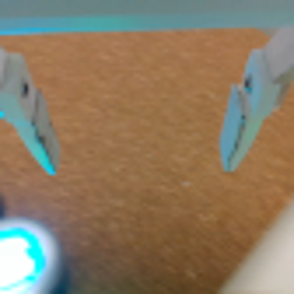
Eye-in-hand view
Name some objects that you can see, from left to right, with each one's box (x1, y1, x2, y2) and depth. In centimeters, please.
- white object: [0, 217, 63, 294]; 23.6 cm
- white object: [220, 203, 294, 294]; 28.4 cm

